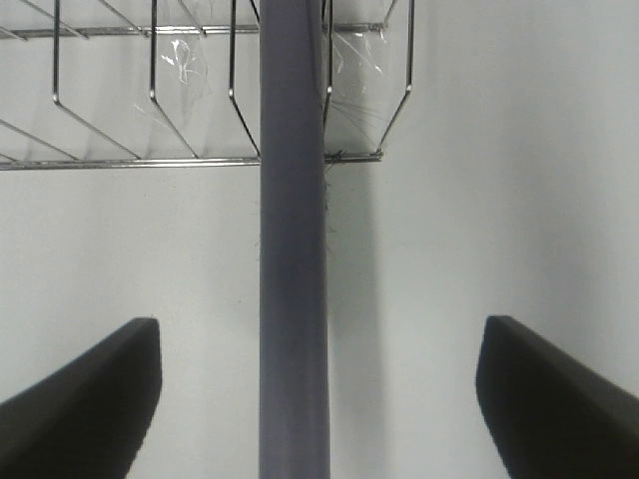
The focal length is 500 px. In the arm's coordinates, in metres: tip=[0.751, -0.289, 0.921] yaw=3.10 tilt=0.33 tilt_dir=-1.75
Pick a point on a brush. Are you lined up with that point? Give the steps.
Brush: pixel (293, 299)
Where the gripper would land: (304, 289)
Error right in the image: about -0.005 m
Error up in the image: about -0.004 m
Image right, in the arm's axes = (cos(yaw), sin(yaw)) = (cos(3.10), sin(3.10)) = (-0.999, 0.042)
Image up, in the arm's axes = (-sin(yaw), cos(yaw)) = (-0.042, -0.999)
Move = error right * image right + error up * image up = -0.005 * (-0.999, 0.042) + (-0.004) * (-0.042, -0.999) = (0.005, 0.004) m
Target = tip + move = (0.751, -0.289) + (0.005, 0.004) = (0.756, -0.285) m
Distance to move = sqrt(0.005^2 + 0.004^2) = 0.006 m
Lined up (within 0.02 m)? 0.006 < 0.02, so yes
